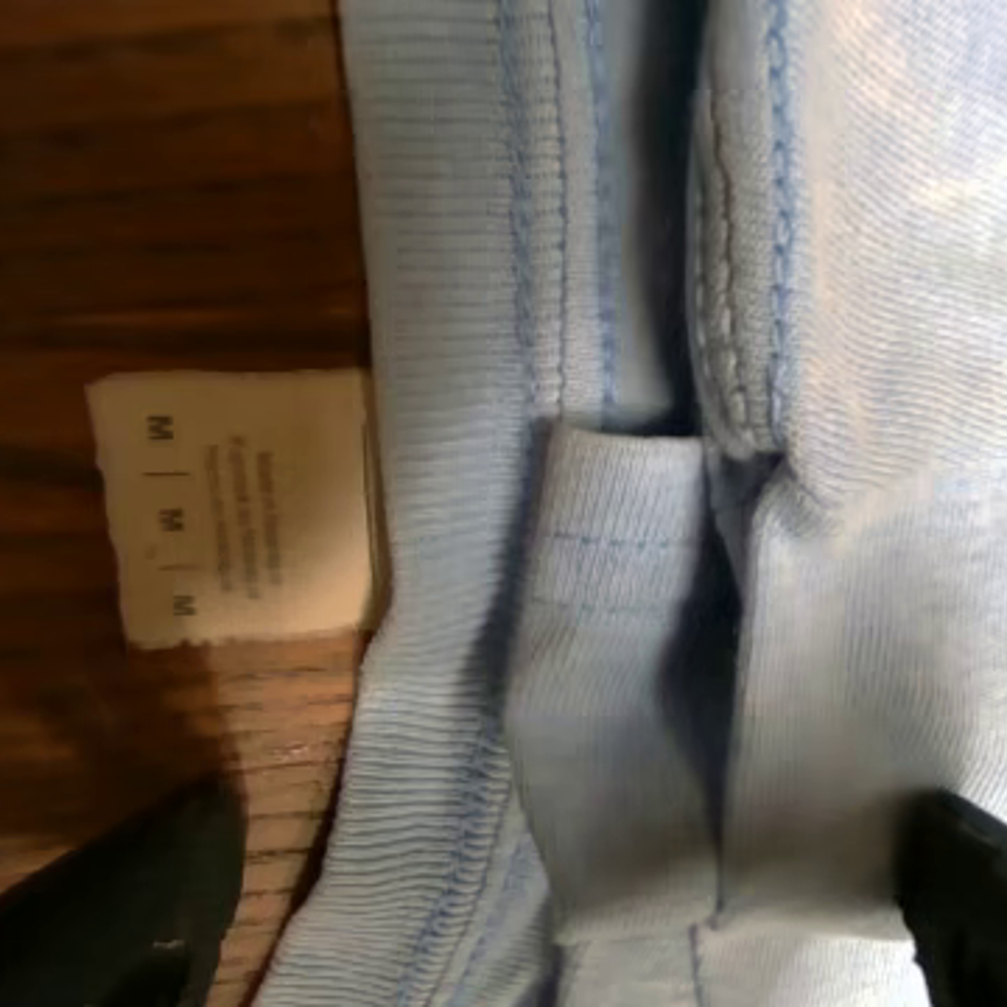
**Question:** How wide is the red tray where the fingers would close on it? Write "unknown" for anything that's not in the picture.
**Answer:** unknown

**Question:** Locate the tag with one point. Write "unknown" for anything that's not in the picture.
**Answer:** <230, 504>

